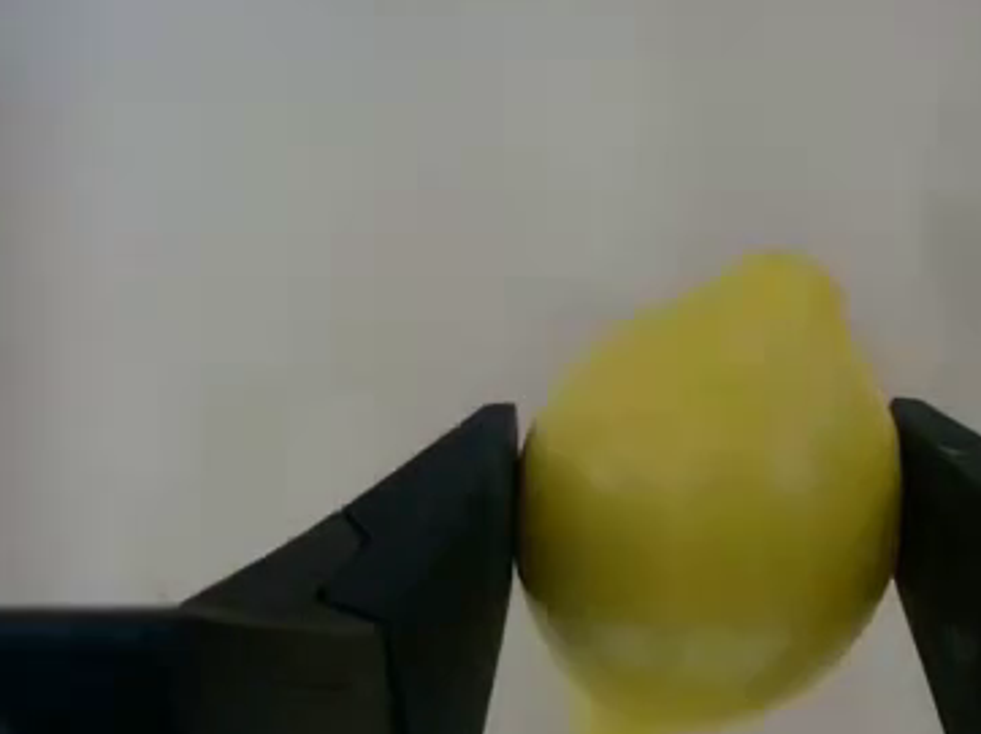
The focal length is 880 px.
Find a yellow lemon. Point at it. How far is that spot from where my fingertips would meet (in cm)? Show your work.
Where the fingertips would meet: pixel (680, 449), depth ≈ 11.0 cm
Yellow lemon: pixel (708, 486), depth ≈ 8.6 cm
Forward = object depth - fingertip depth = 8.6 - 11.0 = -2.4 cm
Right of the fingertips ≈ 0.1 cm
Down from the fingertips ≈ 0.0 cm
Total distance = √(forward² + right² + down²) = √((-2.4)² + 0.1² + 0.0²) = 2.4 cm
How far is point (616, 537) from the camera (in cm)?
8.8
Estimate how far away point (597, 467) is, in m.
0.090
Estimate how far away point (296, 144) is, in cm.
23.0
